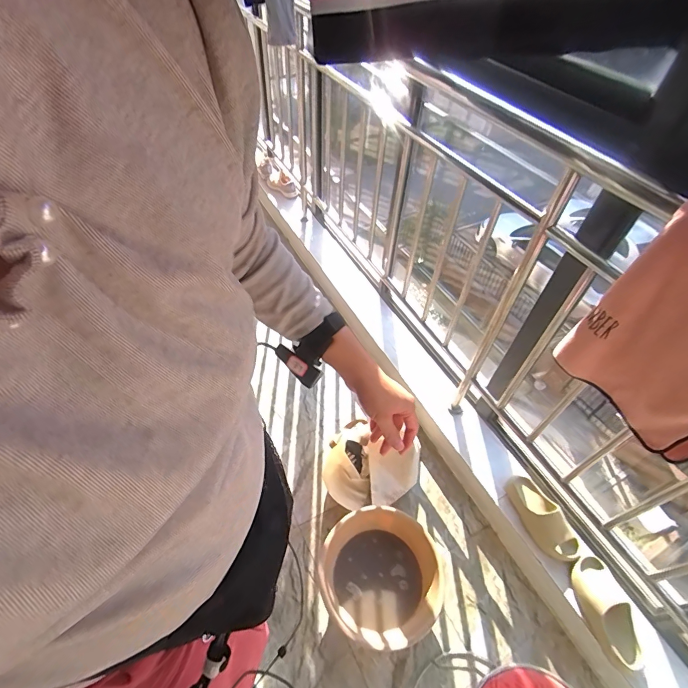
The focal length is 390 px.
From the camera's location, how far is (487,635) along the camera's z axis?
3.792 feet

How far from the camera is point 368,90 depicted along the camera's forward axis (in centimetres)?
130.2

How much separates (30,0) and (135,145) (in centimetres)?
5.6

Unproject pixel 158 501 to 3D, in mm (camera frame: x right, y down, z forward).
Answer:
(-104, 88, 220)

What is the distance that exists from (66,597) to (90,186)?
192 mm

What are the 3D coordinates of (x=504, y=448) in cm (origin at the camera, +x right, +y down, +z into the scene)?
(57.1, 37.2, 141.0)

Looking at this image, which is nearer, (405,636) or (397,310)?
(405,636)

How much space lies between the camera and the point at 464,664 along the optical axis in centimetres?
110.6

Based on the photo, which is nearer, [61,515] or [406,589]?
[61,515]

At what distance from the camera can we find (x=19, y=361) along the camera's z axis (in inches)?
7.22

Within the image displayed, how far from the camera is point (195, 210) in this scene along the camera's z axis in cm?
21.9

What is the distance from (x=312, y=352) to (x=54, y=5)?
0.389 m

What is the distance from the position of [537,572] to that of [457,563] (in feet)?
0.766

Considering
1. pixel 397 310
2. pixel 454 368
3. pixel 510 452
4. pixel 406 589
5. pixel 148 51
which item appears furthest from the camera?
pixel 397 310

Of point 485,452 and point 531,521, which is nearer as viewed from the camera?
point 531,521

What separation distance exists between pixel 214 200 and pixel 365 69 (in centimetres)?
138.1

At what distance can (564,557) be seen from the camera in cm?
116.4

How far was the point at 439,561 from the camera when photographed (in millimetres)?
1199

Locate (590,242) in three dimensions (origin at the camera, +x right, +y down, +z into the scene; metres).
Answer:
(0.519, -0.213, 0.837)

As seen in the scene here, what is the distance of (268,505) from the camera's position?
49.3 centimetres

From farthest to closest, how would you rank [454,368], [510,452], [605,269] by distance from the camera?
[454,368] → [510,452] → [605,269]

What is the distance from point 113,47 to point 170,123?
0.118 ft

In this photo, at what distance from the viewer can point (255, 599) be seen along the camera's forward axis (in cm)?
43.9
